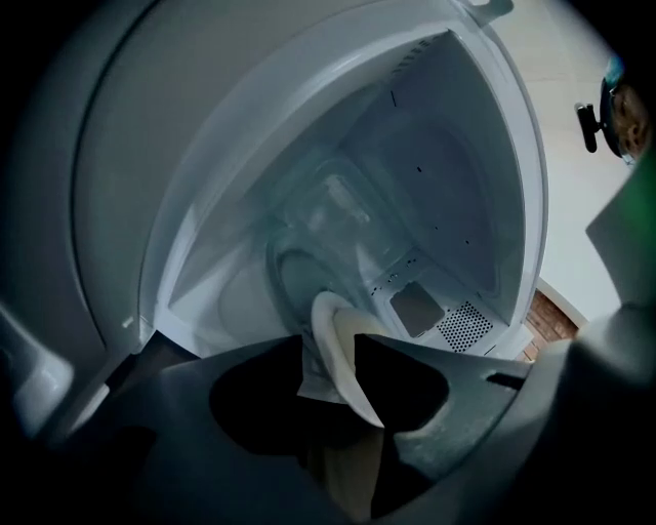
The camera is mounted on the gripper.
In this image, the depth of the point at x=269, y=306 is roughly 124 mm.
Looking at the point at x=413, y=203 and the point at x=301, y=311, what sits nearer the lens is the point at x=301, y=311.
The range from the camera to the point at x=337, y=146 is 215 mm.
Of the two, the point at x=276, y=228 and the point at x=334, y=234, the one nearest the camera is the point at x=276, y=228.
